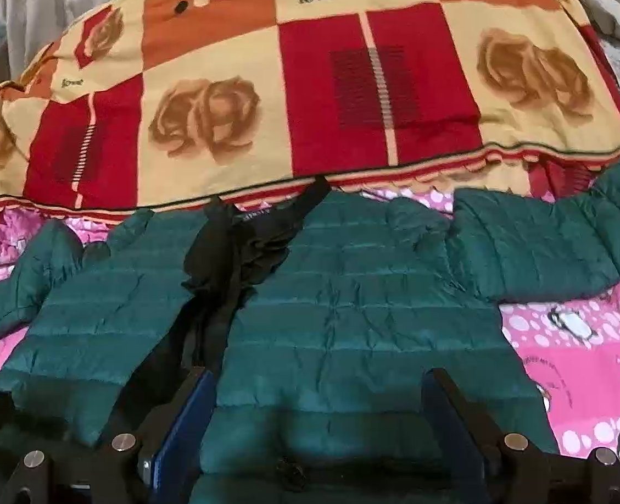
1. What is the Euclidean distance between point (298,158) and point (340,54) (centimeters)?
17.8 cm
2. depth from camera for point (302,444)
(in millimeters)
153 mm
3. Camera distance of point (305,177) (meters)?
0.466 m
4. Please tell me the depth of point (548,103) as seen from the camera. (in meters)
0.370 m
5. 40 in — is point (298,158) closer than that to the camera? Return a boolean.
true
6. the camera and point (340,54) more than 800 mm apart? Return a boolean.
false
